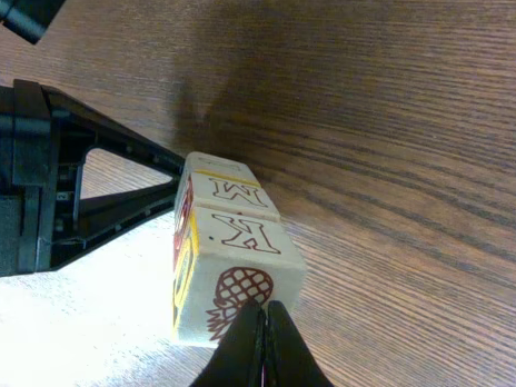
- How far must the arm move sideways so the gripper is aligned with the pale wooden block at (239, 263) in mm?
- 5 mm left
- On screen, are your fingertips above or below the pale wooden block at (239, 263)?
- below
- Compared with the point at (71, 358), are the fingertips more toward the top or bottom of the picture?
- top
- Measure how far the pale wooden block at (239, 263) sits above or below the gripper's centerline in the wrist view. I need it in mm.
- 13 mm up
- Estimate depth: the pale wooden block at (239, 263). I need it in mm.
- roughly 95 mm
